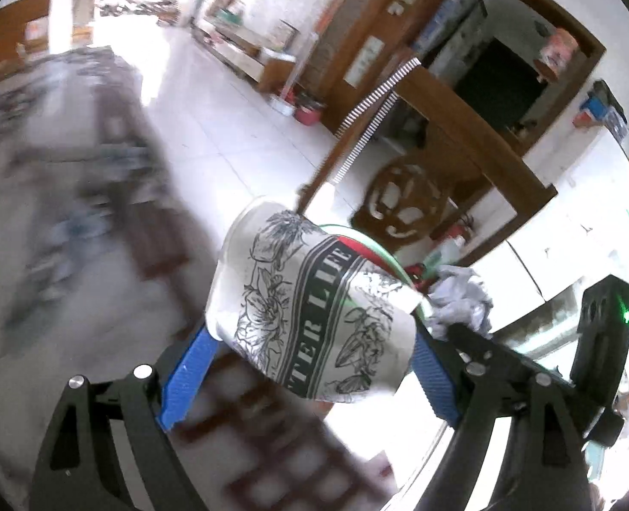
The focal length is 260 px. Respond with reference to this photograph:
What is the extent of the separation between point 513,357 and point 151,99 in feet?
7.143

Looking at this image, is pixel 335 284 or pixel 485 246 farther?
pixel 485 246

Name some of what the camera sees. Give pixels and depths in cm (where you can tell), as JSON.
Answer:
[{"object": "red bin", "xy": [392, 261], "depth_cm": 41.9}, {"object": "white paper cup", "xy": [307, 294], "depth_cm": 9.2}, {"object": "patterned table", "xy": [56, 233]}]

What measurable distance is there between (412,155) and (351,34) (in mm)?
1928

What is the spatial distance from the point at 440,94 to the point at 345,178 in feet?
4.679

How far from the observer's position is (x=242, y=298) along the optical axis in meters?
0.100

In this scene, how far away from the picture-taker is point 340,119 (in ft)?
6.774

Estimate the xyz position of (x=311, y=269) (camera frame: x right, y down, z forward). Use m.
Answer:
(-0.001, 0.005, 0.093)

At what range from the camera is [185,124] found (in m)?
1.384

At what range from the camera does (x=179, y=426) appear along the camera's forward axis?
0.117m

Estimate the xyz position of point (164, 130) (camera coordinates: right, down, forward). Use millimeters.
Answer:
(-906, -746, 1272)

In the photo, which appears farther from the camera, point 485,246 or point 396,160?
point 396,160

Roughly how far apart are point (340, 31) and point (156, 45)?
7.208ft

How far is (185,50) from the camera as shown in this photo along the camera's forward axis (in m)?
2.108

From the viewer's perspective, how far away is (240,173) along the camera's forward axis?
1.353 m

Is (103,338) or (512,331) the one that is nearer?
(103,338)

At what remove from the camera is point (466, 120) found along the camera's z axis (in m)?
0.383

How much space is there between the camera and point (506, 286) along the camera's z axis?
1122mm
